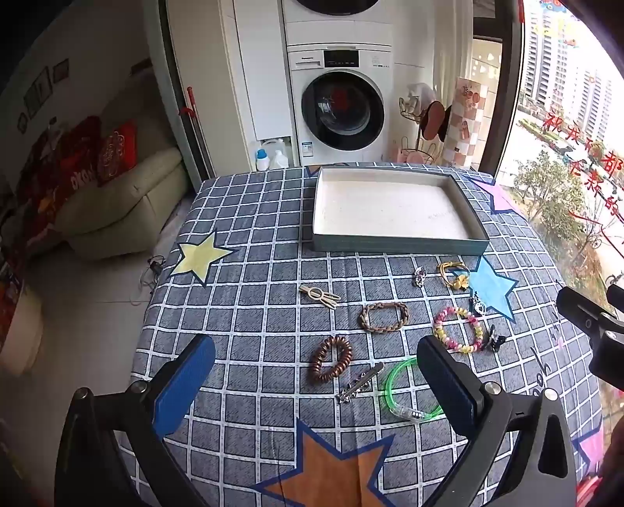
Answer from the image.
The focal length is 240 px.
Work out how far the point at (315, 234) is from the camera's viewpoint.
341 mm
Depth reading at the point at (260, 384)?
247 mm
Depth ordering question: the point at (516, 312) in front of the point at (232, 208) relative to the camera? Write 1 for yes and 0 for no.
1
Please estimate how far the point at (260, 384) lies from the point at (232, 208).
349 mm
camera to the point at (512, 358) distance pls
225 mm
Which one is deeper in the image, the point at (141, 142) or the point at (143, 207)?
The point at (141, 142)
